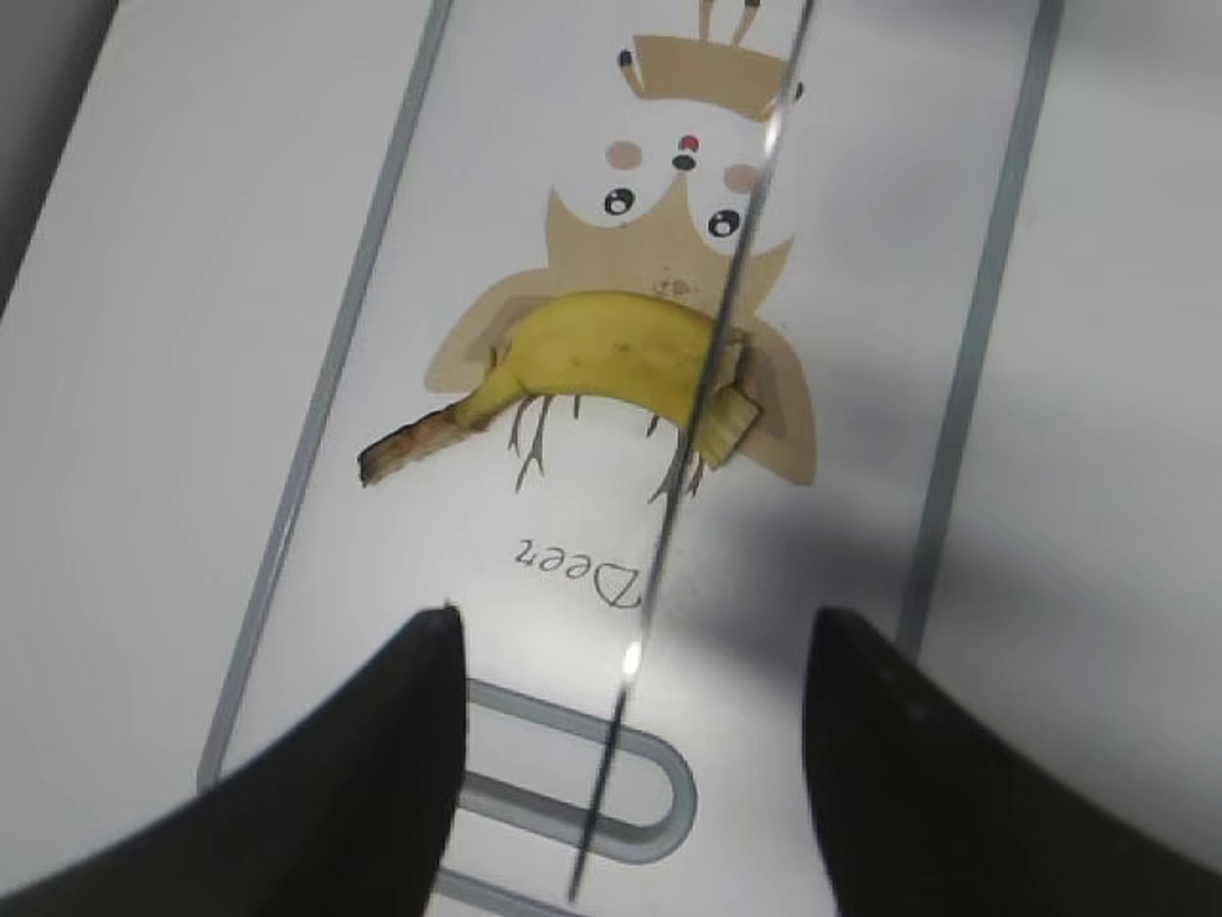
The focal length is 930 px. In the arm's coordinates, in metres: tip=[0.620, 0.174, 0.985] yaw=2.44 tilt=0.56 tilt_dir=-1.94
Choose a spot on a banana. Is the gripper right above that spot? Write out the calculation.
Banana: at (631, 348)
Spot straight below the gripper: (744, 631)
Offset right in the image ~ -0.032 m
Offset up in the image ~ 0.089 m
Image right, in the arm's axes = (cos(yaw), sin(yaw)) = (cos(2.44), sin(2.44)) = (-0.764, 0.645)
Image up, in the arm's axes = (-sin(yaw), cos(yaw)) = (-0.645, -0.764)
Move = offset right * image right + offset up * image up = -0.032 * (-0.764, 0.645) + 0.089 * (-0.645, -0.764) = (-0.033, -0.089) m
New position = tip + move = (0.620, 0.174) + (-0.033, -0.089) = (0.587, 0.085) m
Length of the move = sqrt((-0.033)**2 + (-0.089)**2) = 0.095 m
Lined up (within 0.02 m)? 0.095 >= 0.02, so no
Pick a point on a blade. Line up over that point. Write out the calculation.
Blade: at (778, 123)
Spot straight below the gripper: (744, 631)
Offset right in the image ~ 0.015 m
Offset up in the image ~ 0.175 m
Image right, in the arm's axes = (cos(yaw), sin(yaw)) = (cos(2.44), sin(2.44)) = (-0.764, 0.645)
Image up, in the arm's axes = (-sin(yaw), cos(yaw)) = (-0.645, -0.764)
Move = offset right * image right + offset up * image up = 0.015 * (-0.764, 0.645) + 0.175 * (-0.645, -0.764) = (-0.124, -0.124) m
New position = tip + move = (0.620, 0.174) + (-0.124, -0.124) = (0.496, 0.050) m
Length of the move = sqrt((-0.124)**2 + (-0.124)**2) = 0.175 m
Lined up to begin with (within 0.02 m)? 0.175 >= 0.02, so no
